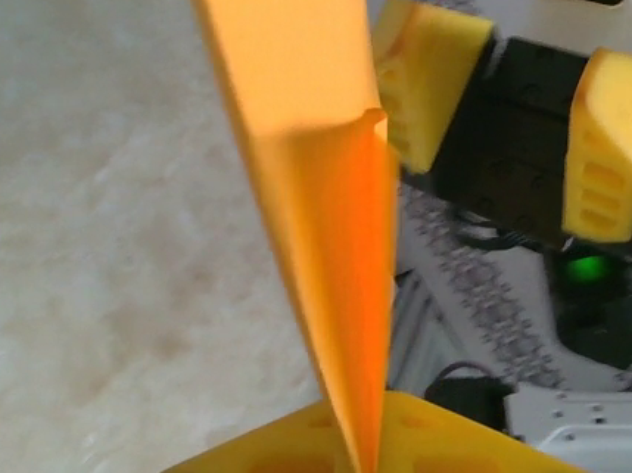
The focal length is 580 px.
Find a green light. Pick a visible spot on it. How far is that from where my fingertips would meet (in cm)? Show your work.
Where the fingertips would meet: pixel (373, 421), depth ≈ 9.4 cm
Green light: pixel (587, 270), depth ≈ 30.4 cm
Ahead = object depth - fingertip depth = 30.4 - 9.4 = 21.0 cm
Right of the fingertips ≈ 11.4 cm
Down from the fingertips ≈ -0.2 cm
Total distance = √(ahead² + right² + down²) = √(21.0² + 11.4² + (-0.2)²) = 23.9 cm
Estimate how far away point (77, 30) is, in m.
0.455
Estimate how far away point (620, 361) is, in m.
0.311
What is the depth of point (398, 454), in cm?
7.1
